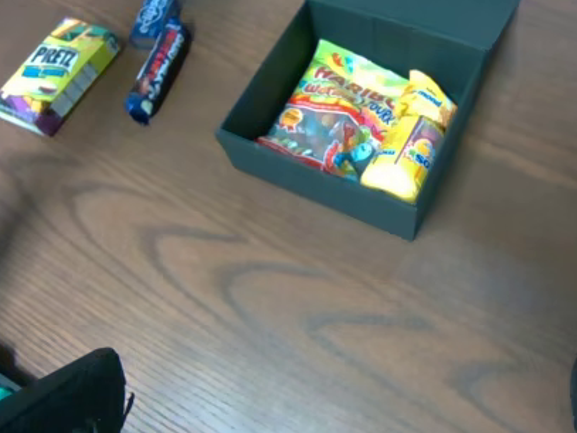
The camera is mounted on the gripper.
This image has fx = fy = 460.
How wide is the yellow packet located at (396, 173), for grasping purposes? Measure in mm.
46

